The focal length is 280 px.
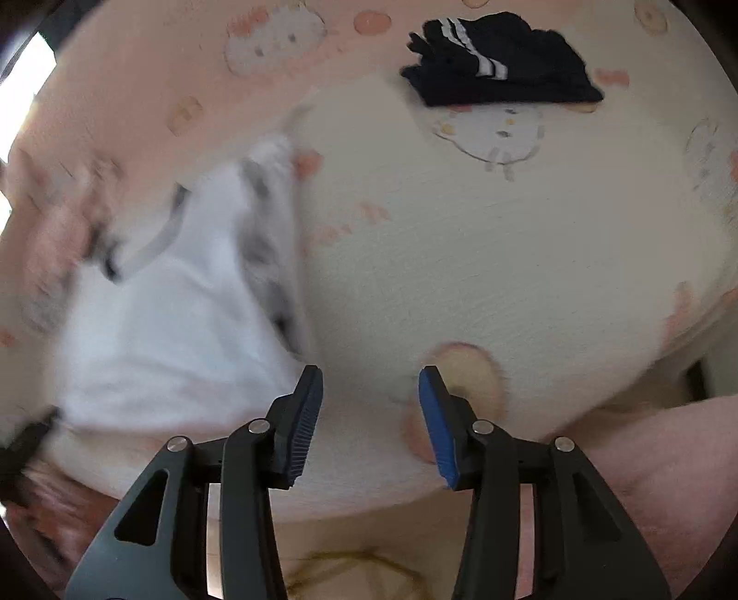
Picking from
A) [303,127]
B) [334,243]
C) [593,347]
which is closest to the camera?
[593,347]

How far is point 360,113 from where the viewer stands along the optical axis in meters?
0.262

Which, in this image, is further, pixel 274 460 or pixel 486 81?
pixel 486 81

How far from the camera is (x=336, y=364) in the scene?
0.558 ft

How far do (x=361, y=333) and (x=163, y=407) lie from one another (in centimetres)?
17.4

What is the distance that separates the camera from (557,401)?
0.133 metres

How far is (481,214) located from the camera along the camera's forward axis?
0.186m

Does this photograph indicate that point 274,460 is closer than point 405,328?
Yes

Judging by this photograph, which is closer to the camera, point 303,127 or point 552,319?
point 552,319

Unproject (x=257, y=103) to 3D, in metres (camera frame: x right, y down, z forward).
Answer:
(-0.168, -0.310, 0.330)

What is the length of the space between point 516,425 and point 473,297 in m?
0.081

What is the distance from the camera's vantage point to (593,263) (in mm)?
155

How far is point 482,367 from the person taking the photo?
0.496ft

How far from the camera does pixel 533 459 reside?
0.068 metres

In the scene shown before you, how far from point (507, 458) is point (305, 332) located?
14.1cm

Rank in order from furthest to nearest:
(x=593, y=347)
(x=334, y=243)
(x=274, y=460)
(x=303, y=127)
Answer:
(x=303, y=127) > (x=334, y=243) > (x=593, y=347) > (x=274, y=460)

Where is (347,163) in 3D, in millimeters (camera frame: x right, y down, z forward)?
(-18, -127, 232)

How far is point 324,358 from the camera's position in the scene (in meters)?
0.173

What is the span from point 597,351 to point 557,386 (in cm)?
3.8

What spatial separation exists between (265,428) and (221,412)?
4.36 inches

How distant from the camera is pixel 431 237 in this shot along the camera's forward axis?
7.37 inches

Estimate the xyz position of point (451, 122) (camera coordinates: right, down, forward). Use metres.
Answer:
(0.083, -0.181, 0.229)

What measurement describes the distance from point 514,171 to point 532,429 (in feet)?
0.640
